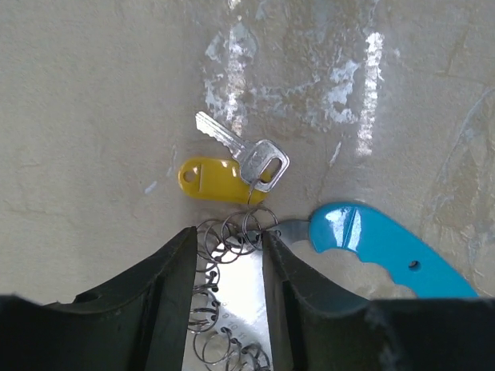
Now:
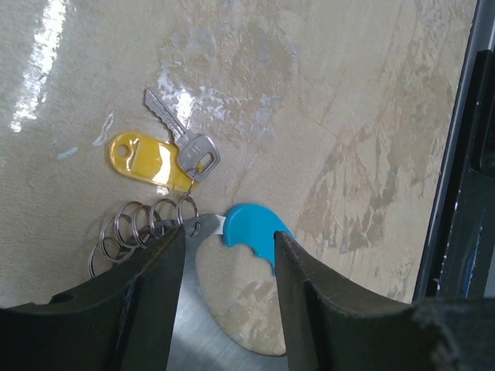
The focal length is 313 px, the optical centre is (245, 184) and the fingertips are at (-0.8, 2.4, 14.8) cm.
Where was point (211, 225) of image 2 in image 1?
[294, 231]
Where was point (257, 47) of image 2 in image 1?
[313, 12]
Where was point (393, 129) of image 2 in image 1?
out of view
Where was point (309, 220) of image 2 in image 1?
[443, 209]
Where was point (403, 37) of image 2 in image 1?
out of view
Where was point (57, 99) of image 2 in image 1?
[133, 146]
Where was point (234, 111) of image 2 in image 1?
[298, 102]
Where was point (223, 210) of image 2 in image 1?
[308, 214]
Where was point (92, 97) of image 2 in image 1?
[155, 136]
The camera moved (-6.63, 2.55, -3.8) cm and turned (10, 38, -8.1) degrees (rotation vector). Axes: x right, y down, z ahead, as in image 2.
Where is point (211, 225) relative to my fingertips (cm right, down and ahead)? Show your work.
In image 1: (294, 231)
Lens distortion: small
Corrected for the turn = (294, 231) rotated by (-10, -38, 8.1) degrees = (54, 293)
Shift in x = 54 - 211 = -157 px
Pixels from centre = 54 - 245 = -191 px
Depth = (focal length · move right - pixels from centre · move ahead) / shift = (313 · (-6.63) - (-191) · (-3.8)) / (-157) = (-2075.19 - 725.8) / (-157) = -2800.99 / (-157) = 17.8 cm
Right of the camera = (x - centre x) · depth / focal length = (211 - 245) · 17.8 / 313 = -1.9 cm
Down from the camera = (y - centre y) · depth / focal length = (225 - 184) · 17.8 / 313 = 2.3 cm
Offset = (right, down, depth) - fingertips = (-1.9, 2.3, 17.8) - (-0.8, 2.4, 14.8) = (-1.1, -0.1, 3.0) cm
Between the fingers? no
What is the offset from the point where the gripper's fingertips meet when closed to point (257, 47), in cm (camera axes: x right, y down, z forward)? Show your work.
In image 1: (313, 12)
Lens distortion: small
Corrected for the turn = (313, 12) rotated by (-10, -38, 8.1) degrees = (118, 67)
Shift in x = 118 - 257 = -139 px
Pixels from centre = 118 - 245 = -127 px
Depth = (focal length · move right - pixels from centre · move ahead) / shift = (313 · (-6.63) - (-127) · (-3.8)) / (-139) = (-2075.19 - 482.6) / (-139) = -2557.79 / (-139) = 18.4 cm
Right of the camera = (x - centre x) · depth / focal length = (257 - 245) · 18.4 / 313 = 0.7 cm
Down from the camera = (y - centre y) · depth / focal length = (47 - 184) · 18.4 / 313 = -8.1 cm
Offset = (right, down, depth) - fingertips = (0.7, -8.1, 18.4) - (-0.8, 2.4, 14.8) = (1.5, -10.5, 3.6) cm
Between the fingers? no
